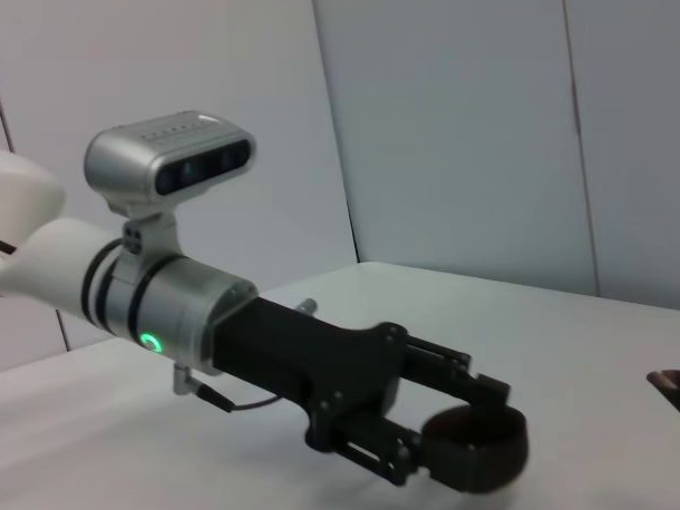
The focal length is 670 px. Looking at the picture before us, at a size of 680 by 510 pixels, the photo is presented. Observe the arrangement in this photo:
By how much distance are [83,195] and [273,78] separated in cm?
28.0

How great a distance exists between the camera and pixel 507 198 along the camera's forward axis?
2.356ft

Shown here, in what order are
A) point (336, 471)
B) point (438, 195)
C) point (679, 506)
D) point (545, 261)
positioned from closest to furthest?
point (679, 506) → point (336, 471) → point (545, 261) → point (438, 195)

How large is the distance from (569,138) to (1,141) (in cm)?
57.2

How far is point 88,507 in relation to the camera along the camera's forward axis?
41.9 cm

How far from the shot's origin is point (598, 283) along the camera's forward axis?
65.4 cm

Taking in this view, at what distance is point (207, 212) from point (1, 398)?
0.311 metres

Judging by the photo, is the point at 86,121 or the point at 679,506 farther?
the point at 86,121

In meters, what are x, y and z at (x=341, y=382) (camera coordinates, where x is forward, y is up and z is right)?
(0.315, -0.060, 0.001)

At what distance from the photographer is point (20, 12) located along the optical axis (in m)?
0.712

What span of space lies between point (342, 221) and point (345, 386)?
2.132 ft

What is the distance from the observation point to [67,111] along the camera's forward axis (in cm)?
74.5

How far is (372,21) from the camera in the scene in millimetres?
810

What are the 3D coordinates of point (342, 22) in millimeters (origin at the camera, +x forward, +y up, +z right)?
(857, 293, 4)

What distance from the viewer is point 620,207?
1.997 feet

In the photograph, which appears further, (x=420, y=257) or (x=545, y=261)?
(x=420, y=257)

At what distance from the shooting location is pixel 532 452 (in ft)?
1.279

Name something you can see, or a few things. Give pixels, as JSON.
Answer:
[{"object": "teacup", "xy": [474, 445]}]
